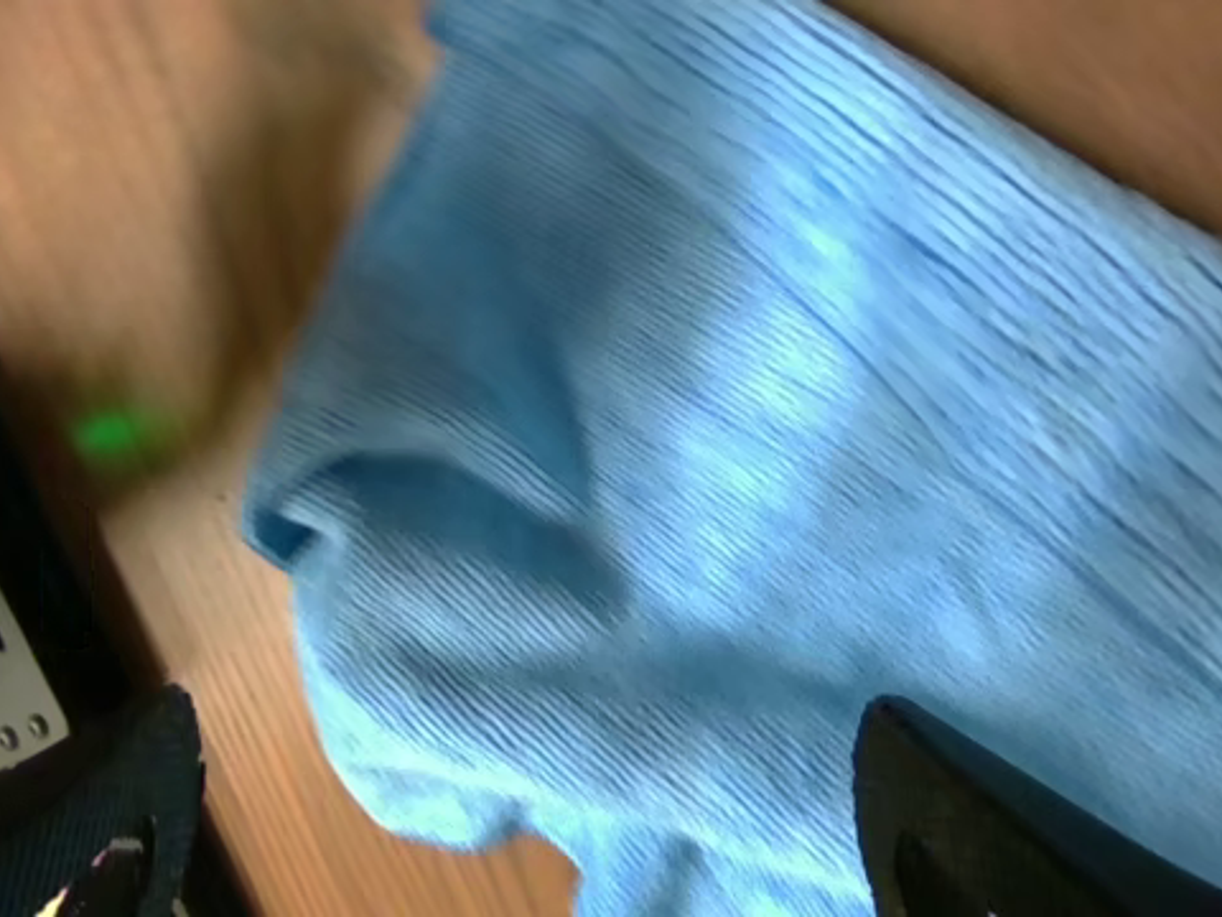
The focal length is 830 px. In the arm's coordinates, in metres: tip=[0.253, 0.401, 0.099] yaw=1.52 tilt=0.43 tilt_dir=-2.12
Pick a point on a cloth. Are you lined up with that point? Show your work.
Cloth: at (800, 419)
Where the gripper would land: (697, 506)
Offset right in the image ≈ 0.022 m
Offset up in the image ≈ 0.022 m
Image right, in the arm's axes = (cos(yaw), sin(yaw)) = (cos(1.52), sin(1.52)) = (0.051, 0.999)
Image up, in the arm's axes = (-sin(yaw), cos(yaw)) = (-0.999, 0.051)
Move = offset right * image right + offset up * image up = 0.022 * (0.051, 0.999) + 0.022 * (-0.999, 0.051) = (-0.021, 0.023) m
New position = tip + move = (0.253, 0.401) + (-0.021, 0.023) = (0.232, 0.424) m
Distance to move = sqrt((-0.021)^2 + 0.023^2) = 0.031 m
Lined up (within 0.02 m)? 0.031 >= 0.02, so no
